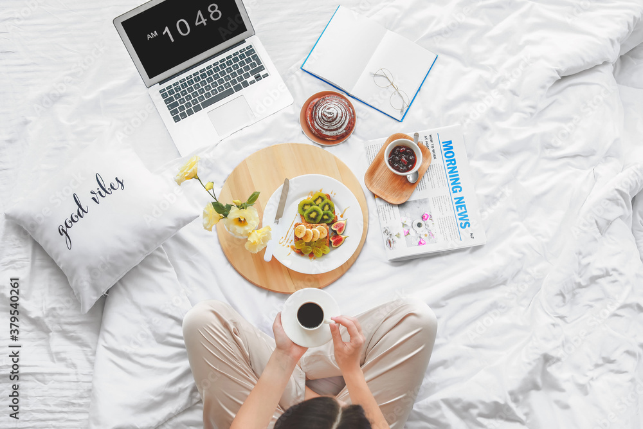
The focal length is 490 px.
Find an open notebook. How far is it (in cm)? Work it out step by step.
Pixel: (367, 58)
Opposite edges: (319, 38), (421, 85)
Size in pixels = √((421 − 319)² + (85 − 38)²) = 112 px
Physical size ≈ 30.5 cm
Distance from the camera = focal length × physical size ÷ size in pixels = 490 × 30.5 ÷ 112 = 133.4 cm
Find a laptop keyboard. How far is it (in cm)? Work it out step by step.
Pixel: (213, 83)
Opposite edges: (165, 105), (260, 58)
Size in pixels = √((260 − 165)² + (105 − 58)²) = 106 px
Physical size ≈ 27.8 cm
Distance from the camera = focal length × physical size ÷ size in pixels = 490 × 27.8 ÷ 106 = 128.5 cm
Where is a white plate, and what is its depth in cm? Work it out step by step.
Pixel: (294, 217)
Opposite edges: (299, 272), (328, 177)
Size in pixels = √((328 − 299)² + (272 − 177)²) = 99 px
Physical size ≈ 23.5 cm
Distance from the camera = focal length × physical size ÷ size in pixels = 490 × 23.5 ÷ 99 = 116.3 cm
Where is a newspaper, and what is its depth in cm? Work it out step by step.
Pixel: (433, 202)
Opposite edges: (416, 257), (456, 125)
Size in pixels = √((456 − 416)² + (257 − 125)²) = 138 px
Physical size ≈ 35.5 cm
Distance from the camera = focal length × physical size ÷ size in pixels = 490 × 35.5 ÷ 138 = 126.1 cm
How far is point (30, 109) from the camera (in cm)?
125.5
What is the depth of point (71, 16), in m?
1.315
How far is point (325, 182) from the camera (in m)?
1.153
